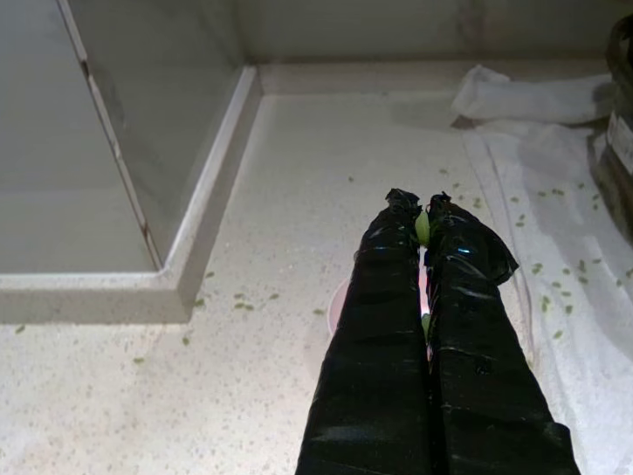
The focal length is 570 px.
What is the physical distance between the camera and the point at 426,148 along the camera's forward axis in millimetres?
669

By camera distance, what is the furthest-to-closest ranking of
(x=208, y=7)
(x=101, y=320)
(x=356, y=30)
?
1. (x=356, y=30)
2. (x=208, y=7)
3. (x=101, y=320)

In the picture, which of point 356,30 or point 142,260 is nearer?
point 142,260

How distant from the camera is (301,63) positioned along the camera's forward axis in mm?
802

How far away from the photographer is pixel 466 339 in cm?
9.3

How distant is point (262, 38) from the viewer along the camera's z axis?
0.79 meters

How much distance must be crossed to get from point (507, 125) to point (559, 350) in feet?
1.11

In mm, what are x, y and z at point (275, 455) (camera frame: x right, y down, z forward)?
(-27, 148, 379)

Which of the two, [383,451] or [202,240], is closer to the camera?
[383,451]

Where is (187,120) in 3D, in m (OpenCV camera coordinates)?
(-0.118, -0.108, 0.543)

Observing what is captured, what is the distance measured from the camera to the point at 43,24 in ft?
1.12

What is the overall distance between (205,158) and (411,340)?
1.728 feet

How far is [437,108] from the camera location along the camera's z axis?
0.74m

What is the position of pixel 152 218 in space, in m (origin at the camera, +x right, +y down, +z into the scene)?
(-0.124, -0.014, 0.446)

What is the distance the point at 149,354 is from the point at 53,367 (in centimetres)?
7.4

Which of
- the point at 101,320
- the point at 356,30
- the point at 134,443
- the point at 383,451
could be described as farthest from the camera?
the point at 356,30

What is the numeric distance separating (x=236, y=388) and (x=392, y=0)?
542mm

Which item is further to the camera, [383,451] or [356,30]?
[356,30]

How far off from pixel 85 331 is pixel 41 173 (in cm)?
14.1

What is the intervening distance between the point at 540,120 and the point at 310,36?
12.75 inches

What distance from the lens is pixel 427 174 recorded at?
0.63 m

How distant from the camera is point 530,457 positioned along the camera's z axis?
0.238 feet

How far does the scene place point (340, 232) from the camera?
561mm
